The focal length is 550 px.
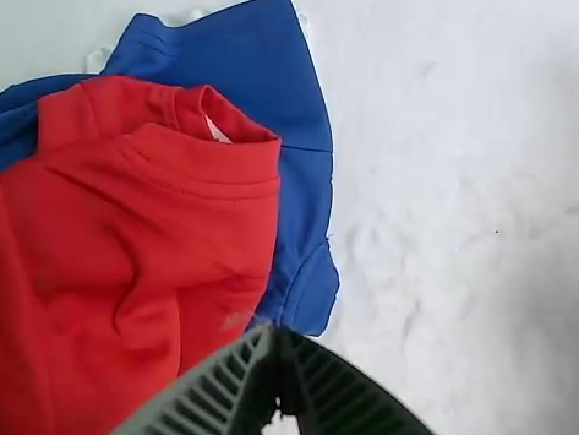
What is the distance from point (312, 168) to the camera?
292 mm

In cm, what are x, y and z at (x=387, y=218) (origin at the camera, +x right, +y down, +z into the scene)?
(5.6, 0.1, 31.2)

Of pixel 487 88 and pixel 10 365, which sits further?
pixel 487 88

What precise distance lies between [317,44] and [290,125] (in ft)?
0.230

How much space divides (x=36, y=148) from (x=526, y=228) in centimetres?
26.1

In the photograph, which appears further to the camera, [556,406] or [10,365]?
[556,406]

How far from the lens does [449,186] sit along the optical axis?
1.017 ft

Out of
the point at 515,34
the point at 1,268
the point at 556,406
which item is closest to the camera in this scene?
the point at 1,268

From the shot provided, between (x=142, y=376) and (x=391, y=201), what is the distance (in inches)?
6.34

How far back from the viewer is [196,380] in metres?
0.106

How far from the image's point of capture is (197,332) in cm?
27.6

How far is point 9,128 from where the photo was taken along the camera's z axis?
0.961 ft

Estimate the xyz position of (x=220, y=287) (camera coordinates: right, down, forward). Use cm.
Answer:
(-3.4, 3.4, 27.2)

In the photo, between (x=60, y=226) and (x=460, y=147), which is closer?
(x=60, y=226)

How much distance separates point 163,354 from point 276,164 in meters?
0.106

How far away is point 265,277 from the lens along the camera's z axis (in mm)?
276

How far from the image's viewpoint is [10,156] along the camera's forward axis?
28.8cm

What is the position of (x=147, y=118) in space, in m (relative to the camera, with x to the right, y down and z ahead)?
(-0.070, -0.049, 0.278)

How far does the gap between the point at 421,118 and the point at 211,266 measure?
5.93 inches

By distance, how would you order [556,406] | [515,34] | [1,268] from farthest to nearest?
1. [515,34]
2. [556,406]
3. [1,268]

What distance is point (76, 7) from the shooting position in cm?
36.4

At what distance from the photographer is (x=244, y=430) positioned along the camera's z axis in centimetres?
9.8

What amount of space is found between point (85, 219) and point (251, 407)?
173 mm
